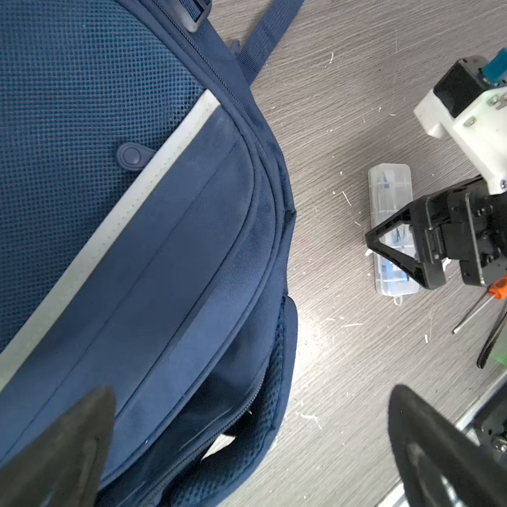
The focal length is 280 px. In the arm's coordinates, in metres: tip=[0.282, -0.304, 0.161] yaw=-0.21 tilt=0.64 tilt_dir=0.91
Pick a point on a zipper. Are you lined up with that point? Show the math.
Zipper: pixel (179, 467)
Where the gripper would land if lowered vertically: (205, 354)
Error right in the picture ~ -0.012 m
Error up in the picture ~ -0.062 m
Picture right, in the arm's axes = (cos(yaw), sin(yaw)) = (cos(-0.21), sin(-0.21)) = (0.978, -0.208)
Picture up, in the arm's axes = (-sin(yaw), cos(yaw)) = (0.208, 0.978)
Move = error right * picture right + error up * picture up = -0.012 * (0.978, -0.208) + (-0.062) * (0.208, 0.978) = (-0.025, -0.058) m
Goal = tip + move = (0.282, -0.304) + (-0.025, -0.058) = (0.257, -0.362) m
Length of the move = sqrt((-0.025)**2 + (-0.058)**2) = 0.063 m
Lined up (within 0.02 m)? 0.063 >= 0.02, so no
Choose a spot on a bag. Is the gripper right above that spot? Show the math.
Bag: pixel (64, 213)
Where the gripper would land if lowered vertically: (205, 354)
Error right in the picture ~ -0.071 m
Error up in the picture ~ 0.069 m
Picture right, in the arm's axes = (cos(yaw), sin(yaw)) = (cos(-0.21), sin(-0.21)) = (0.978, -0.208)
Picture up, in the arm's axes = (-sin(yaw), cos(yaw)) = (0.208, 0.978)
Move = error right * picture right + error up * picture up = -0.071 * (0.978, -0.208) + 0.069 * (0.208, 0.978) = (-0.055, 0.082) m
Goal = tip + move = (0.282, -0.304) + (-0.055, 0.082) = (0.227, -0.222) m
Length of the move = sqrt((-0.055)**2 + 0.082**2) = 0.099 m
Lined up (within 0.02 m)? 0.099 >= 0.02, so no
